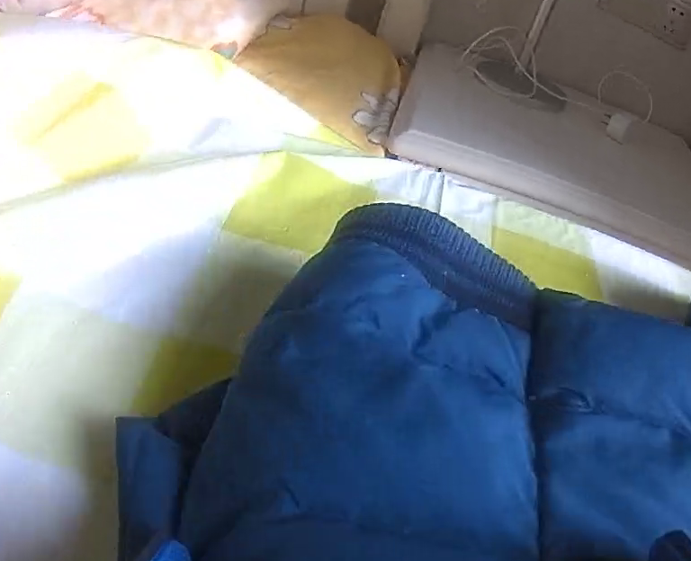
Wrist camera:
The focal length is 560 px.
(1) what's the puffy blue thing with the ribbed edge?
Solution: it's a padded jacket.
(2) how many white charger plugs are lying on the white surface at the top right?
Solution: there's one white charger plug there.
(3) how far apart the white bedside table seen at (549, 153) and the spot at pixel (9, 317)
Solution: 65 cm
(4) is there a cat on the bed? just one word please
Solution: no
